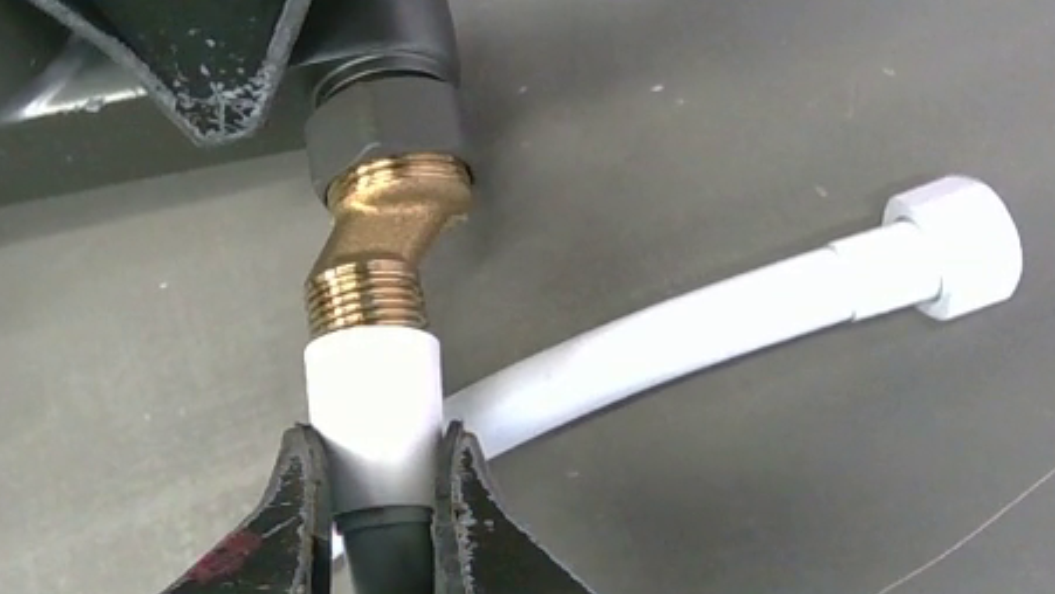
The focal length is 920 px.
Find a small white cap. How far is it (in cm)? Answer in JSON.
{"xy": [964, 218], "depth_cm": 15.7}
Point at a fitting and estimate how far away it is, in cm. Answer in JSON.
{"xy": [391, 206], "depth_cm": 15.2}
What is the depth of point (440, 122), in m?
0.154
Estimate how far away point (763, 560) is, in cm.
17.1
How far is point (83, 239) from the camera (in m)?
0.205
